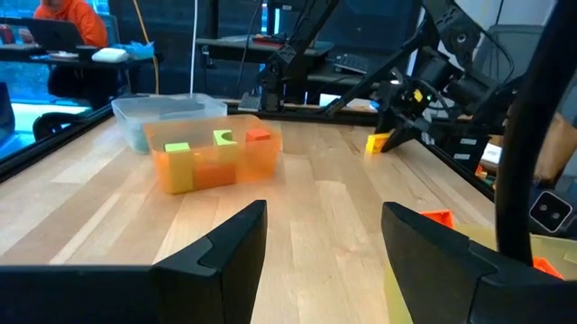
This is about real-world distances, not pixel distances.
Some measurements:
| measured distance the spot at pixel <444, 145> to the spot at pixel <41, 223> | 34.2in. |
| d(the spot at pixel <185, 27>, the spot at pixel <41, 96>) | 67.5in. |
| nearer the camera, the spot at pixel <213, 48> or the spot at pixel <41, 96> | The spot at pixel <213, 48>. |
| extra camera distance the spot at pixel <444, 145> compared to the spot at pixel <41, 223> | 19.2in. |
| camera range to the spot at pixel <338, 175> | 19.5in. |
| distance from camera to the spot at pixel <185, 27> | 110.9in. |
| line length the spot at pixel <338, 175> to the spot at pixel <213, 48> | 33.3in. |
